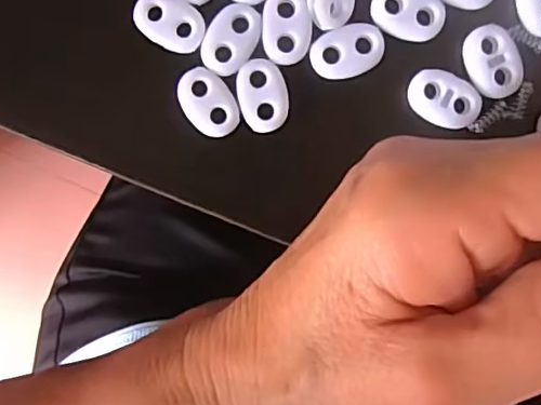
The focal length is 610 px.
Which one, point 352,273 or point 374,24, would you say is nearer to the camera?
point 352,273

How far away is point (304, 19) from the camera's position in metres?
0.19

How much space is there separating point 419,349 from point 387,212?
1.13 inches

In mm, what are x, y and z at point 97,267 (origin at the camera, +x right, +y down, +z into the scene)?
(-113, 42, 391)

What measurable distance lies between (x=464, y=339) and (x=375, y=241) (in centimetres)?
2.6

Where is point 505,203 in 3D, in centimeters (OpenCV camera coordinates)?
(4.8, 0.0, 12.7)

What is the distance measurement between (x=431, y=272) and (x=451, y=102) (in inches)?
3.17

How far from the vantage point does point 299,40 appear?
18.7cm

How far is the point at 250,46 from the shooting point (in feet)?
0.62

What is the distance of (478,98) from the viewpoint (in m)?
0.19

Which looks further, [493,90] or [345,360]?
[493,90]

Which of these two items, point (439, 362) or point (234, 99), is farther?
point (234, 99)

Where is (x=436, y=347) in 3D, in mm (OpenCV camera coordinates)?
(33, 29, 126)

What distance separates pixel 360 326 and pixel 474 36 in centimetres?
10.6

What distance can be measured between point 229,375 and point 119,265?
0.24 m

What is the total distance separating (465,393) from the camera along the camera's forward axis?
0.13 meters

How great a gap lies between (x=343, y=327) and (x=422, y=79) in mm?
91

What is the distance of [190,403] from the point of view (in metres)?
0.16

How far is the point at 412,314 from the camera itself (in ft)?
0.44

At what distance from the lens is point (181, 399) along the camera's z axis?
0.533 ft

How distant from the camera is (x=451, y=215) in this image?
0.416 ft
